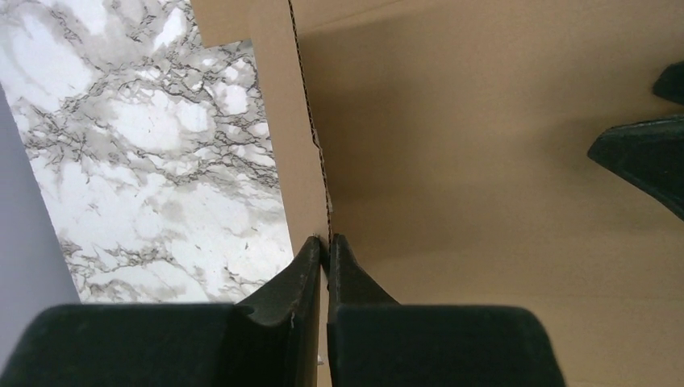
Prompt: What's the distance from my viewpoint to pixel (44, 223)?
Response: 0.422m

Prompt: Estimate depth: pixel (488, 195).
Response: 0.204m

Prompt: Give the depth of pixel (648, 337) relative to the camera.
Response: 0.193m

Prompt: Say how far pixel (512, 81) is from pixel (44, 223).
Response: 0.522m

Prompt: Estimate how far from the lens pixel (114, 248) is.
Response: 0.363m

